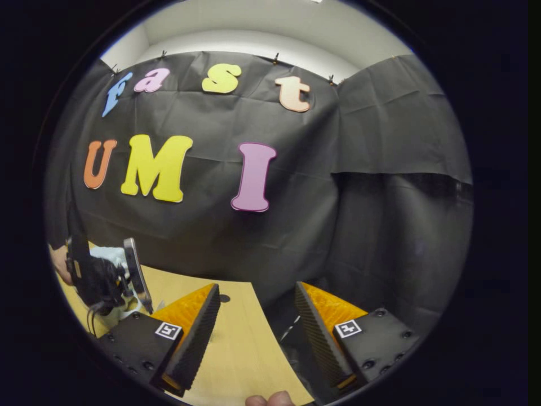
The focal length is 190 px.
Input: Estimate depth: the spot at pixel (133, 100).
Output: It's roughly 0.620 metres from the lens.
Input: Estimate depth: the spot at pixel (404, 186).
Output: It's roughly 0.641 metres from the lens.
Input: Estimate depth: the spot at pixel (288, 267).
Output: It's roughly 0.859 metres from the lens.
